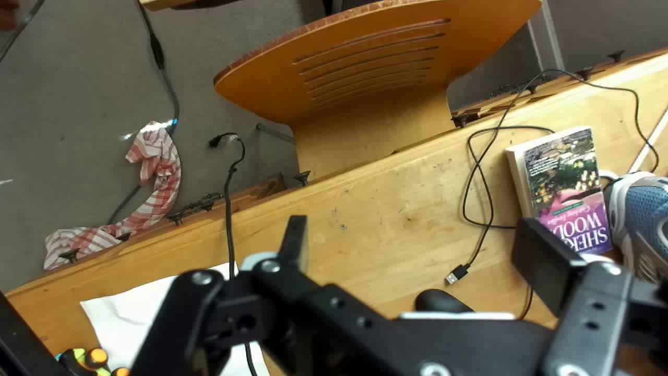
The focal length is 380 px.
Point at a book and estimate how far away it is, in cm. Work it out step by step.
Position in the image: (553, 161)
Opposite edges: (519, 203), (600, 188)
Span in pixels = √((600 - 519)² + (203 - 188)²) = 82 px
Actual span ≈ 10.8 cm
Depth = focal length · actual span / span in pixels = 380 · 10.8 / 82 = 50.0 cm
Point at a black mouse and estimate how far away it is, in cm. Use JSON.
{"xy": [434, 301], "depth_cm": 53.9}
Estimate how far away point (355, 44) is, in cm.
52.4
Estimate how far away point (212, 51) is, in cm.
127.7
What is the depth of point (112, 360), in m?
0.560
